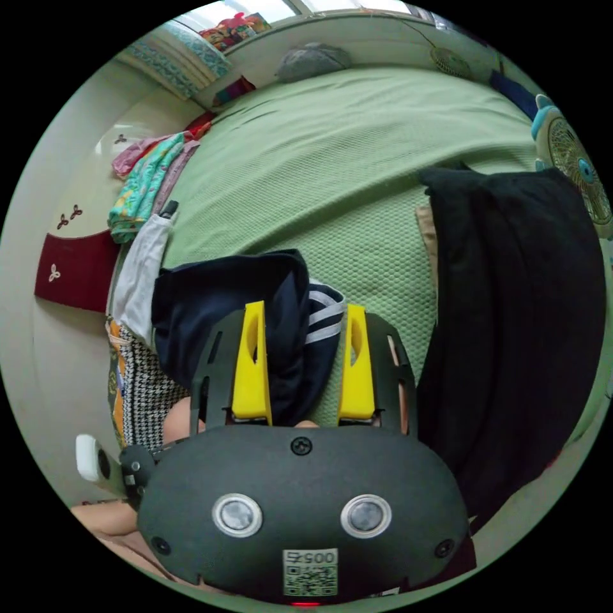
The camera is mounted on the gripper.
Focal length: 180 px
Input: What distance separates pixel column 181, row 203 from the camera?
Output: 429 millimetres
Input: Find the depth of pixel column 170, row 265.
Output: 371 millimetres
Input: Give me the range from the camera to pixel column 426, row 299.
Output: 172 millimetres
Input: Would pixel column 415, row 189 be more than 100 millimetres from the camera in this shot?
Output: yes
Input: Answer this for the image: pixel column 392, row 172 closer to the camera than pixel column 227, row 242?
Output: yes
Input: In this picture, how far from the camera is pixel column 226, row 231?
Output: 311 millimetres
